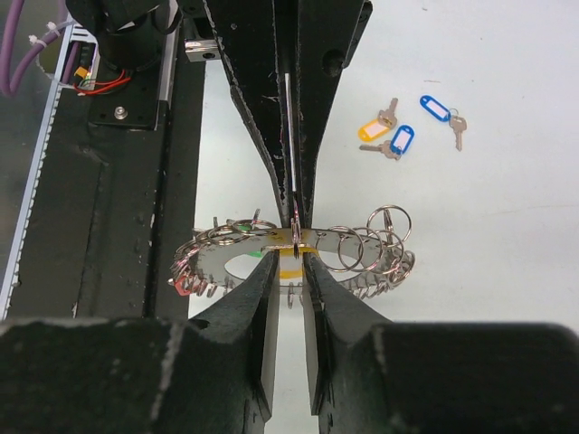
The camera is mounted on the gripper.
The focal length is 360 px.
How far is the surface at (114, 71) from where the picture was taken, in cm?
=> 41 cm
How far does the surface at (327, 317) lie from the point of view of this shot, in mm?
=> 80 mm
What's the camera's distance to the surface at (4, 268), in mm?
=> 336 mm
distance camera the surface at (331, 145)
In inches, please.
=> 17 in
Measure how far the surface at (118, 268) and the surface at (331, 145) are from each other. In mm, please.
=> 278 mm
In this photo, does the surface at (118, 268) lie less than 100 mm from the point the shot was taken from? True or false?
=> false
